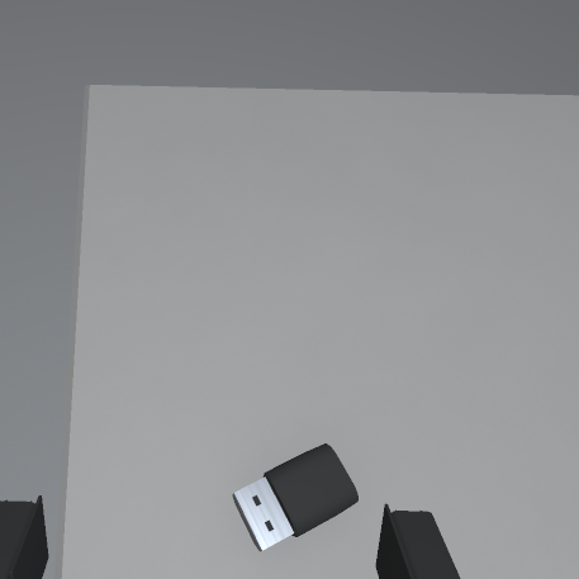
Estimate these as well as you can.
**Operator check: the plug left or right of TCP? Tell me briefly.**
Going by the photo, right.

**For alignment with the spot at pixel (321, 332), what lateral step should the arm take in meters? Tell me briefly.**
For the spot at pixel (321, 332): 0.030 m to the right.

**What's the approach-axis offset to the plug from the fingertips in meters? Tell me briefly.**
0.017 m or so.

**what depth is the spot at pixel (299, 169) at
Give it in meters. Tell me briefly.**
Estimated at 0.203 m.

